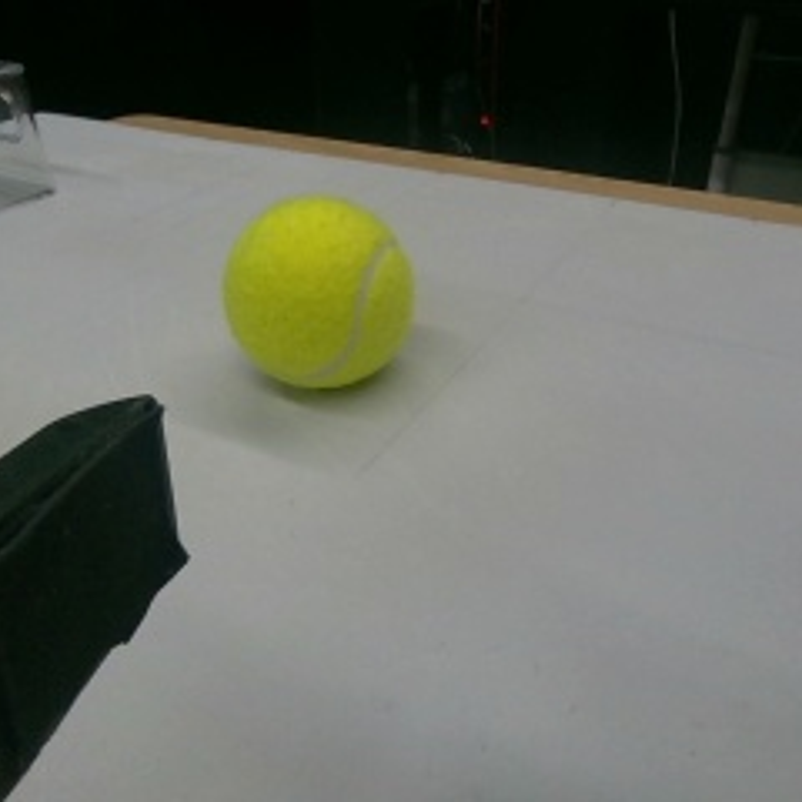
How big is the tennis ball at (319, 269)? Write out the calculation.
Physical size ≈ 6.2 cm
Edges: (319, 195), (319, 385)
Size in pixels = 385 - 195 = 190 px
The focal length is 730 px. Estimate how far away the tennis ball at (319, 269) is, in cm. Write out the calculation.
Distance from the camera = focal length · physical size / size in pixels = 730 · 6.2 / 190 = 23.8 cm
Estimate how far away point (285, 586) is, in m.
0.188
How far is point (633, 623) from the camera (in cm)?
17.8
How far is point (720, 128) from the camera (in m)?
1.480
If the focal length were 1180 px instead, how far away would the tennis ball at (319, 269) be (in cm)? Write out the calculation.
Distance from the camera = focal length · physical size / size in pixels = 1180 · 6.2 / 190 = 38.5 cm
